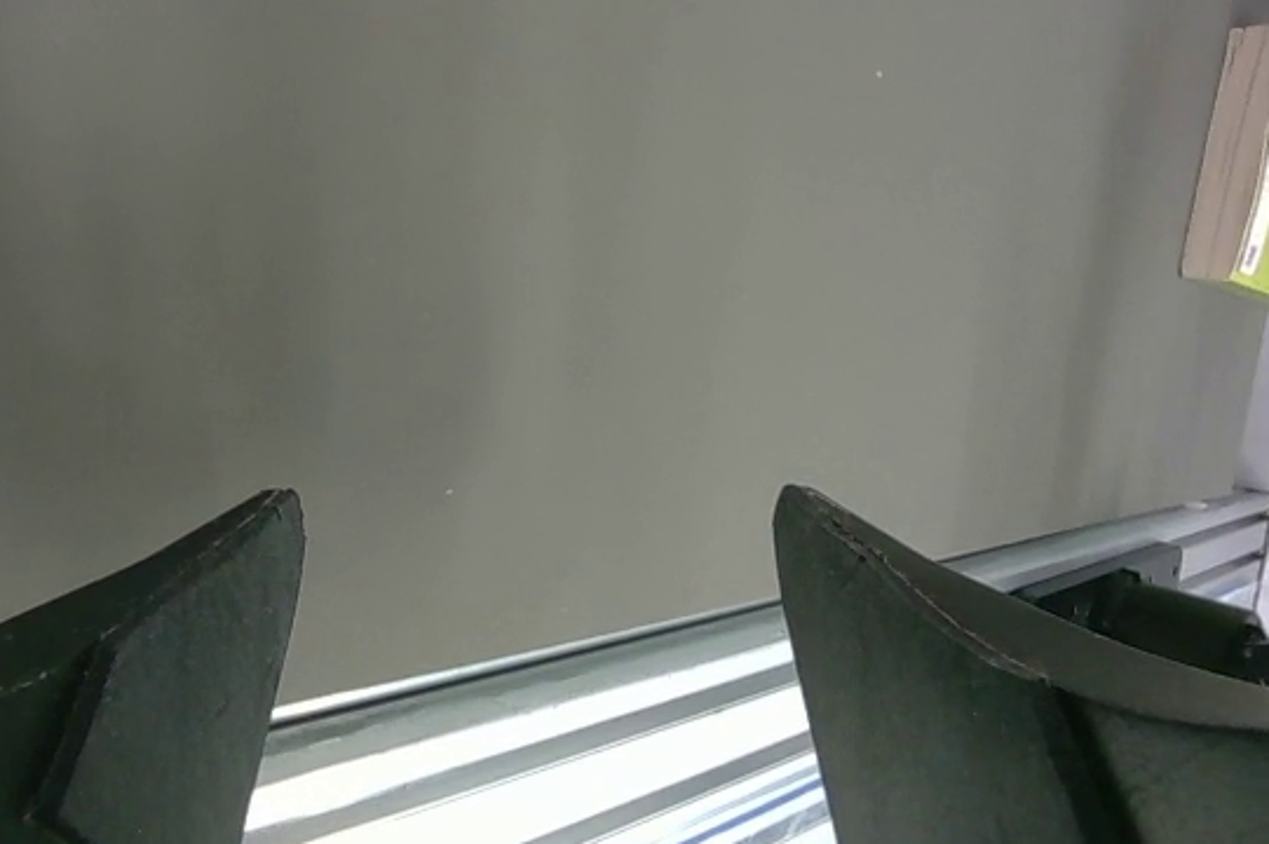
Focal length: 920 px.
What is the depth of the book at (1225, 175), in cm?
47.8
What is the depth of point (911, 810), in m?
0.09
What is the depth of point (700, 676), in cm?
29.1
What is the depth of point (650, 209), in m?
0.24
